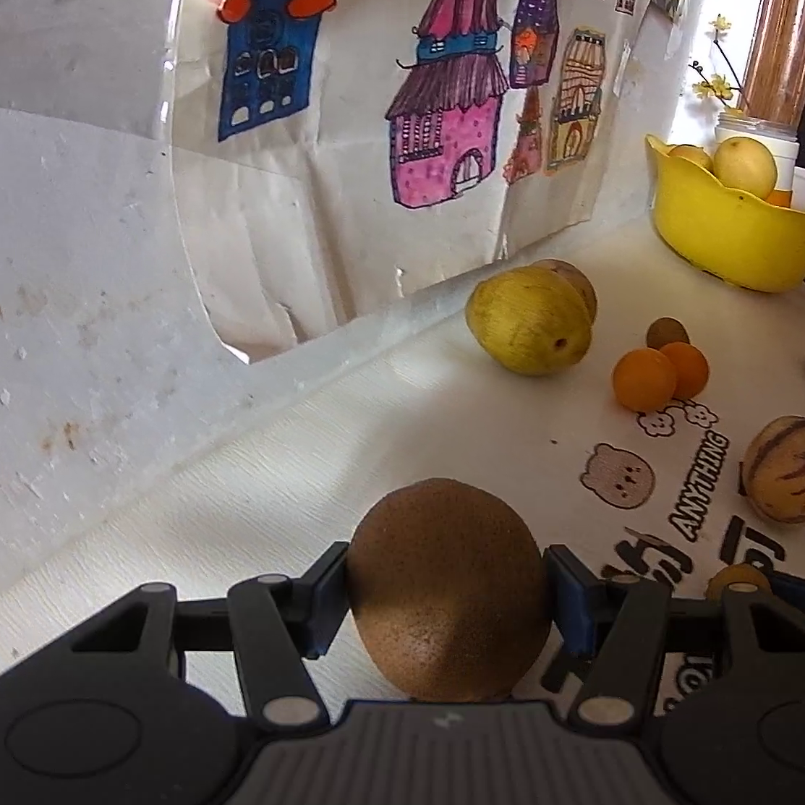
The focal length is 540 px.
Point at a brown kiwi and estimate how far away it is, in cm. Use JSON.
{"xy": [449, 586], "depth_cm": 11.7}
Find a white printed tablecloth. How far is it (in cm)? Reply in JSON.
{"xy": [270, 474], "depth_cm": 19.6}
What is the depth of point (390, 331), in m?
0.265
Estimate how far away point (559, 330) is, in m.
0.242
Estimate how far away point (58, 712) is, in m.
0.049
